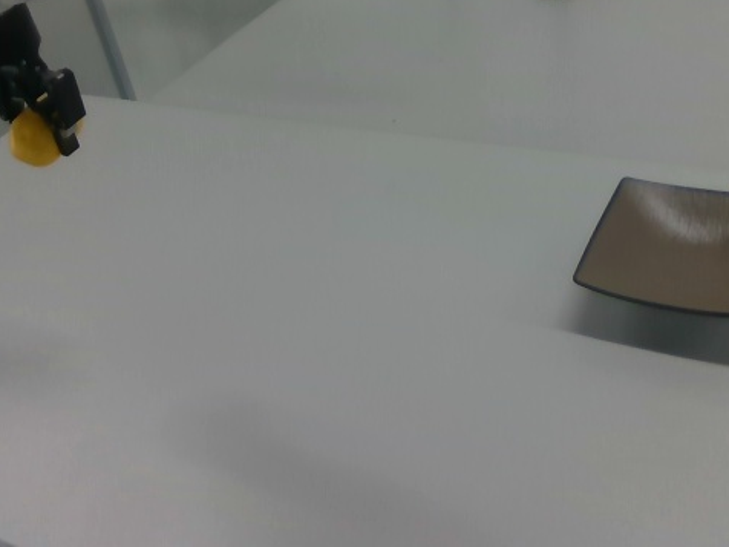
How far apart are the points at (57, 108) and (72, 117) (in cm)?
2.1
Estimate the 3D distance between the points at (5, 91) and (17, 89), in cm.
3.4
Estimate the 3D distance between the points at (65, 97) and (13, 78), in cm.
5.8
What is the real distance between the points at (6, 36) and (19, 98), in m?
0.087
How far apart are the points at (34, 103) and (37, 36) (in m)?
0.070
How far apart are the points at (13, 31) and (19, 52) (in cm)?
2.3
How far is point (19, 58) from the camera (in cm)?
93.5
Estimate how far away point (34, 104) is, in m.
0.967
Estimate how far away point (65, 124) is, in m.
0.972
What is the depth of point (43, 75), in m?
0.950
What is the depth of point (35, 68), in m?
0.954
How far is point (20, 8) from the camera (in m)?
0.933
